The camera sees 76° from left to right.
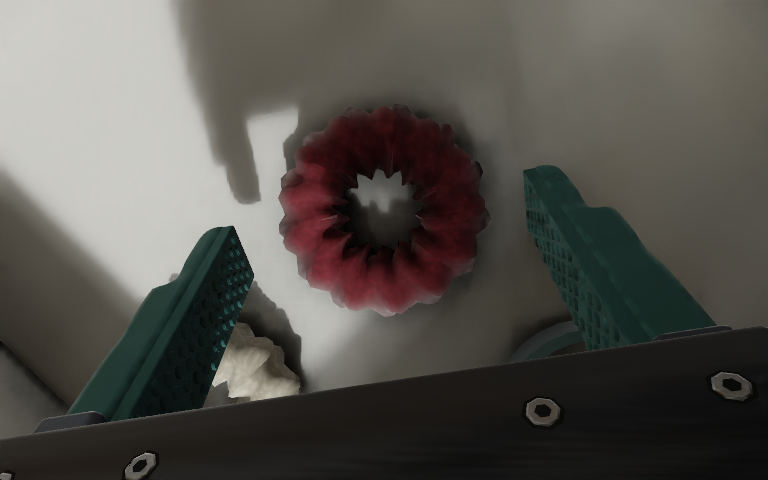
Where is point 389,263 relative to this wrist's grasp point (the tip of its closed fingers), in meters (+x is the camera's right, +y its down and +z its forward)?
(0.003, 0.012, 0.012)

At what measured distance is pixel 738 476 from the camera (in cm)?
4.7

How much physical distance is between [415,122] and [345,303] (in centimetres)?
6.4

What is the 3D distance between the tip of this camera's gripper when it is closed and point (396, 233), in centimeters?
2.8

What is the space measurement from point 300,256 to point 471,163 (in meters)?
0.065

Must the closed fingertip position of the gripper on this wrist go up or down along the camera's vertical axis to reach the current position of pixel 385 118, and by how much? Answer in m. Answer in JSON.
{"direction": "up", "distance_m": 0.034}

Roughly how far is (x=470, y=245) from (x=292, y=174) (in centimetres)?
6.4

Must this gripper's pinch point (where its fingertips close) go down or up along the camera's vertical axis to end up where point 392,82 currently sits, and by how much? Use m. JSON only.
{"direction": "up", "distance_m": 0.051}

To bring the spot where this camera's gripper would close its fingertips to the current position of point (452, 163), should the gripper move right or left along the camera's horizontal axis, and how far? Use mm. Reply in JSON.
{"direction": "right", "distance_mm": 23}

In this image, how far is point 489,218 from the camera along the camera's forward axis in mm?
164

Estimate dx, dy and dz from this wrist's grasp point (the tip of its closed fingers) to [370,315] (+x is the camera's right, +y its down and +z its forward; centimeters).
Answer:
(-0.4, 3.3, 3.1)

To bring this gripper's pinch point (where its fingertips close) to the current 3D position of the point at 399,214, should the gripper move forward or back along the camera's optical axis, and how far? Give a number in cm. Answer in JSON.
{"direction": "forward", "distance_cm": 2.6}

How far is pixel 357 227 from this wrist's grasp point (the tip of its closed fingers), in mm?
30

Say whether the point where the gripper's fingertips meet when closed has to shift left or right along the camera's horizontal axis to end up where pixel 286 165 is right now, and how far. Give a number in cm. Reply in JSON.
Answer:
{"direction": "left", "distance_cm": 3.5}

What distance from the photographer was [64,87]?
0.608 feet

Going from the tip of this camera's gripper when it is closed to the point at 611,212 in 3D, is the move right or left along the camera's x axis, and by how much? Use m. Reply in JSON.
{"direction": "right", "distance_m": 0.053}

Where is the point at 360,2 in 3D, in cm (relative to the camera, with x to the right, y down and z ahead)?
(-0.8, -8.3, 17.3)

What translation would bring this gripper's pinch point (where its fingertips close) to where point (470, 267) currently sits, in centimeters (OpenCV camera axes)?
(3.0, 1.4, 1.4)

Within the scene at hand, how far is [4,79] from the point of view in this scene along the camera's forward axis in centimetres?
18.7

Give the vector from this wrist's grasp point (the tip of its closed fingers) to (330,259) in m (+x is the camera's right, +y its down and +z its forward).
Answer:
(-0.017, 0.011, 0.010)
